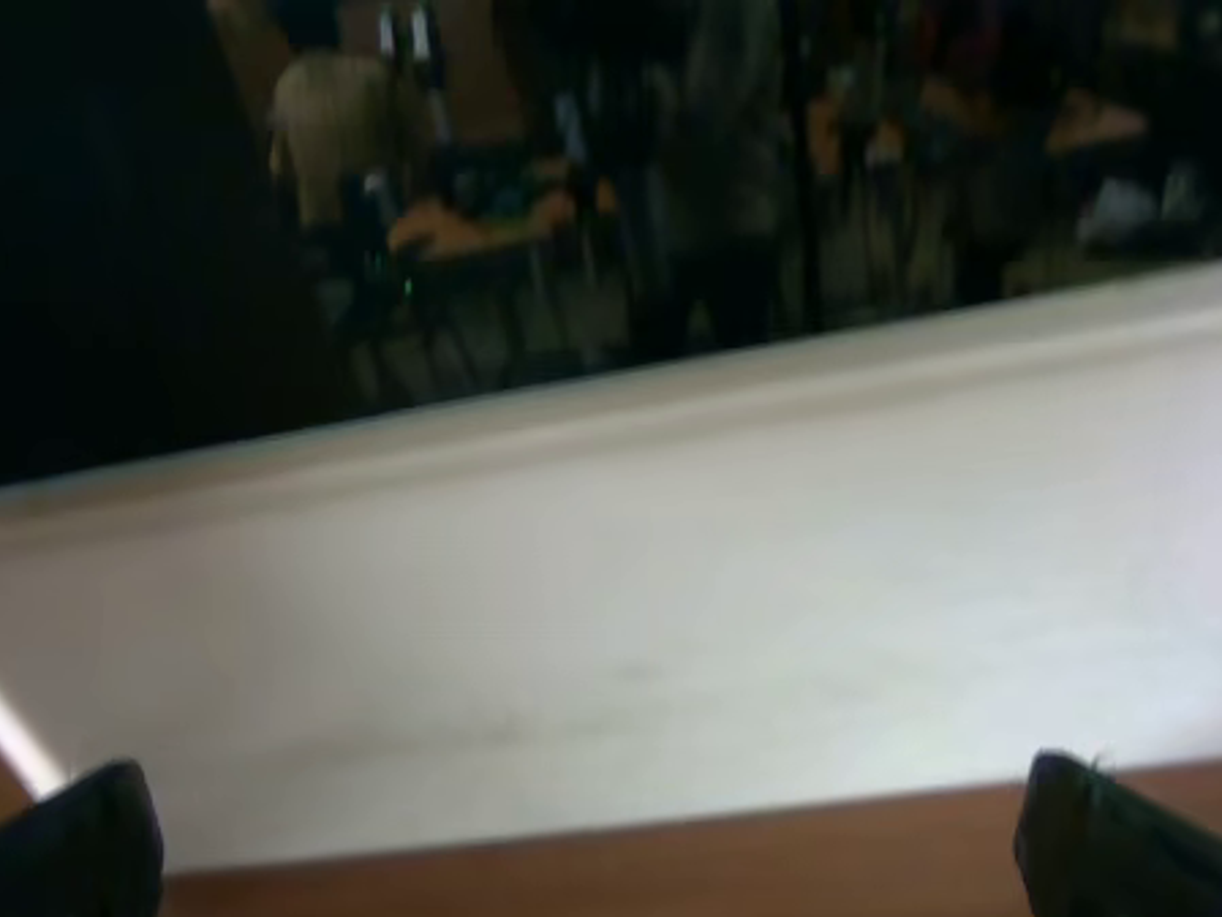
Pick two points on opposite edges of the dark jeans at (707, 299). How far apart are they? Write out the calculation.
Actual span ≈ 9.1 cm
Edge pixels: (634, 312), (774, 288)
Apparent span = √((774 − 634)² + (312 − 288)²) = 142 px
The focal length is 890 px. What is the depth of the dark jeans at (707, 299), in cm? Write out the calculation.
Distance from the camera = focal length × actual span ÷ apparent span = 890 × 9.1 ÷ 142 = 57.0 cm
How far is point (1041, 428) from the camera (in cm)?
55.1
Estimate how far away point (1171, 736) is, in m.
0.682
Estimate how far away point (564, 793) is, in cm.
74.4
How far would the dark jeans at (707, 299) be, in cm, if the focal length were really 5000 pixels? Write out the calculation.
Distance from the camera = focal length × actual span ÷ apparent span = 5000 × 9.1 ÷ 142 = 320.4 cm
